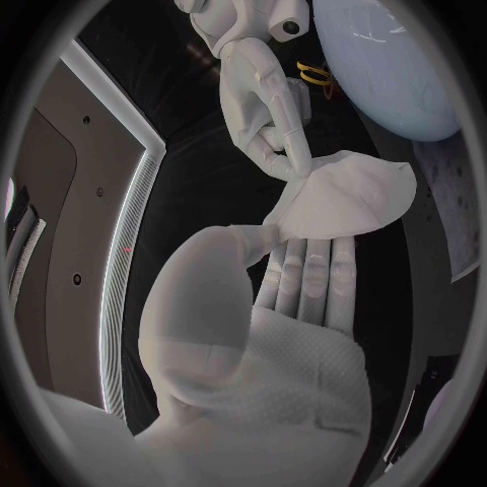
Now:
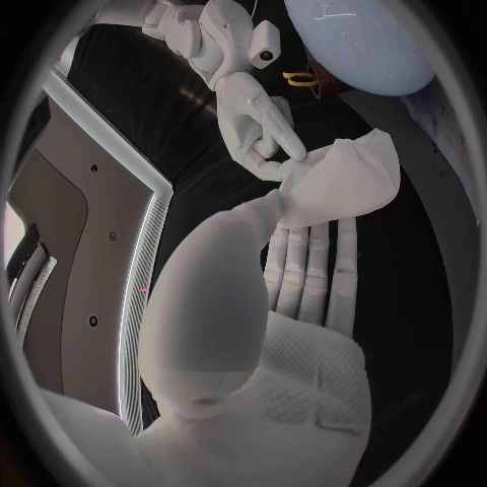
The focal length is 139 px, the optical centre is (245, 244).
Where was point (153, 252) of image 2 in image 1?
[140, 210]
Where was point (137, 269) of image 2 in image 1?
[123, 227]
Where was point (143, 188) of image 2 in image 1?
[135, 144]
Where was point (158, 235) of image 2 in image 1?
[147, 194]
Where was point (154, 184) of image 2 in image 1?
[147, 141]
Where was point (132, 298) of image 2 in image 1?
[116, 257]
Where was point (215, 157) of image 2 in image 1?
[214, 123]
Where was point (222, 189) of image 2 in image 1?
[217, 158]
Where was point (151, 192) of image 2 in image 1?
[143, 149]
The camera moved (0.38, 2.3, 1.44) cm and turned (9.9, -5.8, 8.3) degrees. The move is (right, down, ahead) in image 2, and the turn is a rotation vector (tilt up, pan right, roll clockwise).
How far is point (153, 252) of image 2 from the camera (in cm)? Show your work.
In image 1: (140, 210)
Lens distortion: too large to triangulate
Depth ≈ 121.8 cm
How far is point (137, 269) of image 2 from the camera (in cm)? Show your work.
In image 1: (123, 227)
Lens distortion: too large to triangulate
Depth ≈ 105.2 cm
